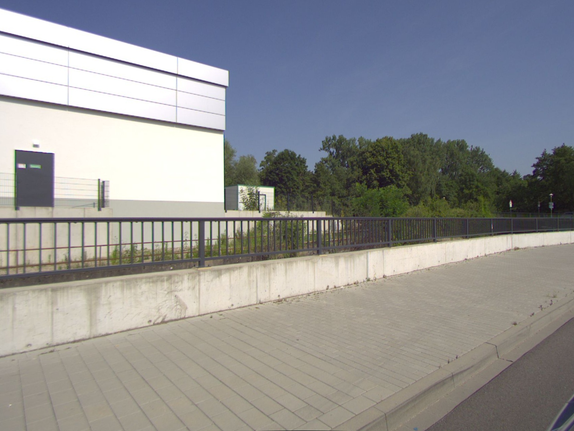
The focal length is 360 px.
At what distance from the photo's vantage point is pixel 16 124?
13.6 metres

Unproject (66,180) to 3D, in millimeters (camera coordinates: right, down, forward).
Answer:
(-8681, -1340, 14509)

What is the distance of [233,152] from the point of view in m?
63.3

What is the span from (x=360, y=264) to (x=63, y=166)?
12859mm

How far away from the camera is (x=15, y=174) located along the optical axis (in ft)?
44.7

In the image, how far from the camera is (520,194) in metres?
73.5

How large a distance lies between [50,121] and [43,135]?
608mm

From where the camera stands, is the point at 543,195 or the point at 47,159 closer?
the point at 47,159

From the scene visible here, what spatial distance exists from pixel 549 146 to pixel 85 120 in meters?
88.3

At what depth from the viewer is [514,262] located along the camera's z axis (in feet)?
33.1

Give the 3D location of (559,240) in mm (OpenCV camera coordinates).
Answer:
(13475, 1179, 16990)

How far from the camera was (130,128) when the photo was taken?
15832mm

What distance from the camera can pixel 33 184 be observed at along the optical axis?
13.9 meters

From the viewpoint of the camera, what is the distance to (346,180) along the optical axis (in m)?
79.1

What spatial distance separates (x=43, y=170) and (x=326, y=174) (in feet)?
198

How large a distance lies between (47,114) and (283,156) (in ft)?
173

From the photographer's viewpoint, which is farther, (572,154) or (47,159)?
(572,154)

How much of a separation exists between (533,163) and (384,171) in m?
34.4

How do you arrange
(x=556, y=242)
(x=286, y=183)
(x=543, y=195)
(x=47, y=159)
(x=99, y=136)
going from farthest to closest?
(x=543, y=195) > (x=286, y=183) > (x=556, y=242) > (x=99, y=136) > (x=47, y=159)

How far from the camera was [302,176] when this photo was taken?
7029 cm

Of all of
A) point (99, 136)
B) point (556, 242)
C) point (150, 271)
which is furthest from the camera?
point (556, 242)

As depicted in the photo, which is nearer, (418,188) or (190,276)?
(190,276)

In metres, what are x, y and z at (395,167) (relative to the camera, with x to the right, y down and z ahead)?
(22.25, -9.53, 71.73)
